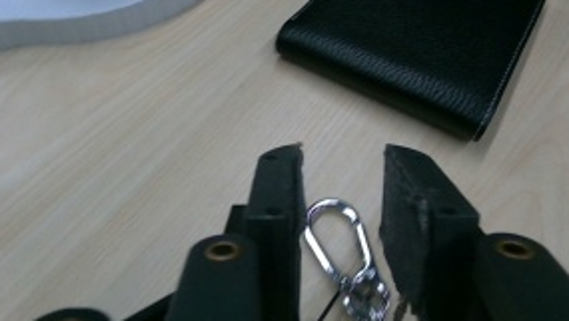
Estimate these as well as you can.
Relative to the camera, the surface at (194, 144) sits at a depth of 7.0 inches.
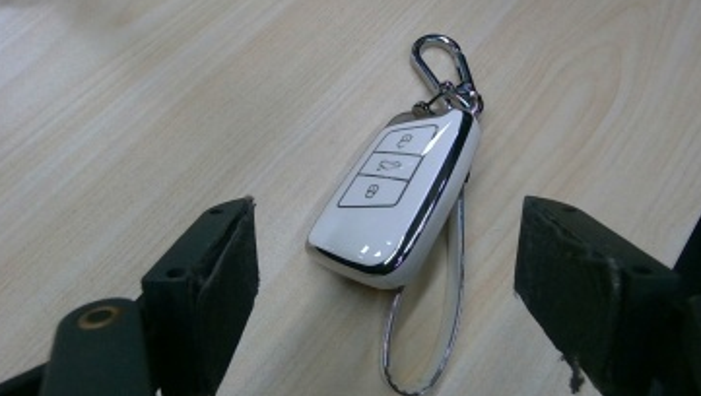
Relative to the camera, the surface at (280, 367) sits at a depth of 5.4 inches.
